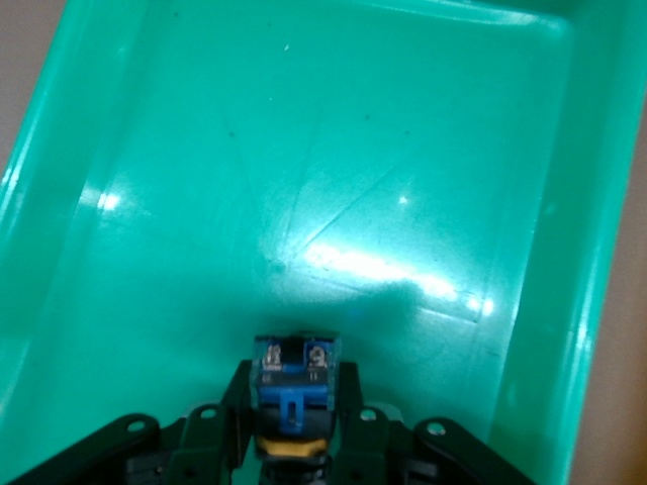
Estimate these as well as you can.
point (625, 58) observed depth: 157 mm
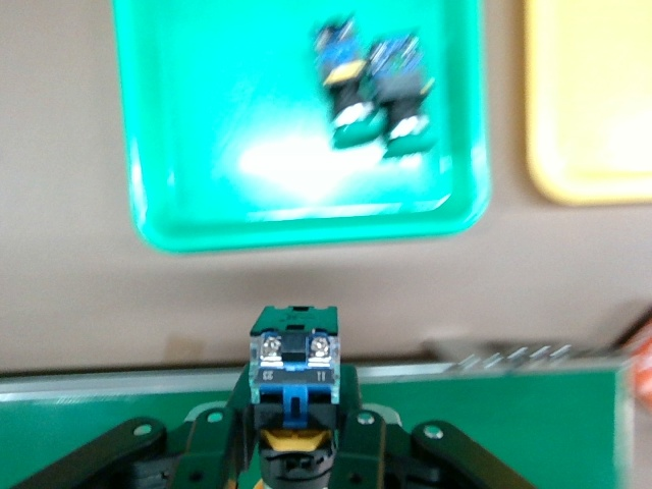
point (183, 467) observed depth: 90 mm
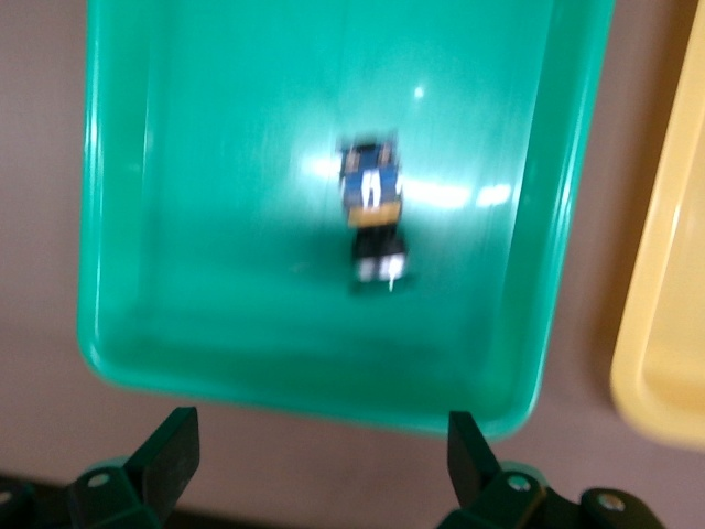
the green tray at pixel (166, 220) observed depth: 248 mm
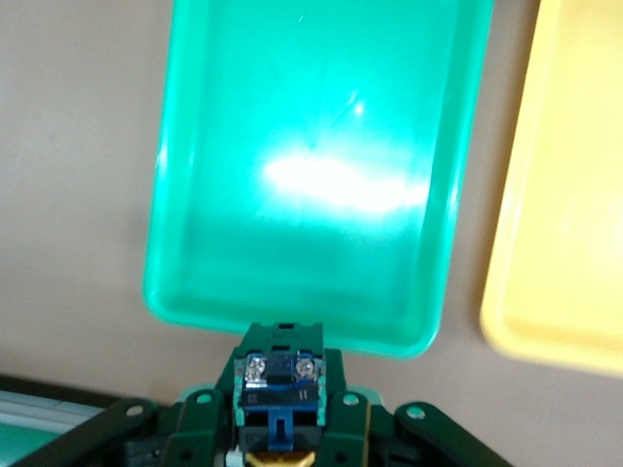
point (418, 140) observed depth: 325 mm
